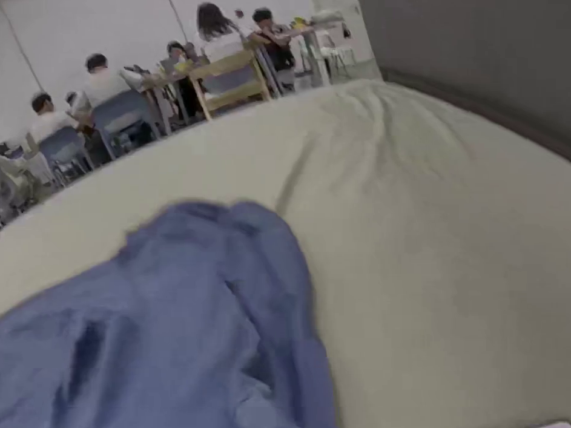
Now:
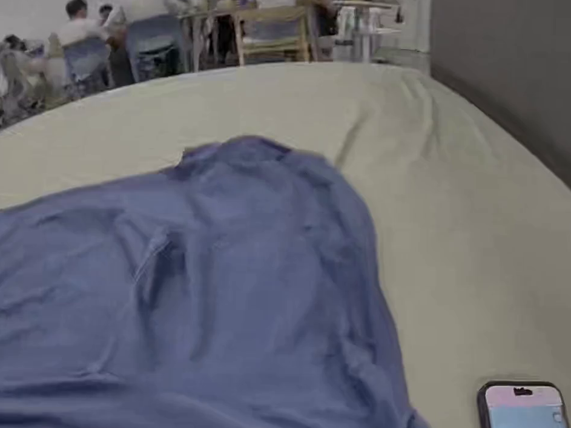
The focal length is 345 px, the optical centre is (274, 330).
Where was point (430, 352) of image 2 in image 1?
[393, 415]
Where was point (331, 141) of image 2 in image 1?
[273, 183]
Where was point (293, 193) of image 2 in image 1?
[226, 254]
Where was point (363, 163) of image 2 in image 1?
[307, 198]
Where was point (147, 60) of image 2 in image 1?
[121, 138]
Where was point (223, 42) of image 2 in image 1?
[189, 103]
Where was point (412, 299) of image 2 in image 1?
[367, 350]
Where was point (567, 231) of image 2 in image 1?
[557, 205]
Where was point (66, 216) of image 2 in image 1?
[30, 322]
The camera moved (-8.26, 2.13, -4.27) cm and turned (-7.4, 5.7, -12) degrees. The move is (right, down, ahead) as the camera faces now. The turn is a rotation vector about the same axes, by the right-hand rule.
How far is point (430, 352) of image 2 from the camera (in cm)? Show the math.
In image 1: (393, 415)
Lens distortion: too large to triangulate
Estimated depth ≈ 26.3 cm
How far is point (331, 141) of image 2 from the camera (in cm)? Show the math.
In image 1: (273, 183)
Lens distortion: too large to triangulate
Estimated depth ≈ 50.7 cm
